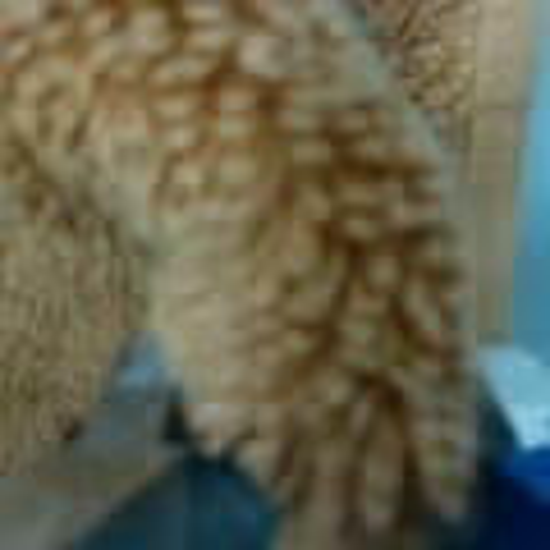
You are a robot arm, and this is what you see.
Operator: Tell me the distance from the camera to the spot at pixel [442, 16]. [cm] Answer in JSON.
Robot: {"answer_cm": 8.7}
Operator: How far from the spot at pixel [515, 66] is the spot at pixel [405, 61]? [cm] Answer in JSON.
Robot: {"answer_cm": 1.4}
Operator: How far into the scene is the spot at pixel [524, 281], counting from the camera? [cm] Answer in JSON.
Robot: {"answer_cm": 11.8}
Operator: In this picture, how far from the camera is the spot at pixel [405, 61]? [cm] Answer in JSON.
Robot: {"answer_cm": 9.0}
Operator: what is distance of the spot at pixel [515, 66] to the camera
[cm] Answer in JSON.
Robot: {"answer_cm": 8.9}
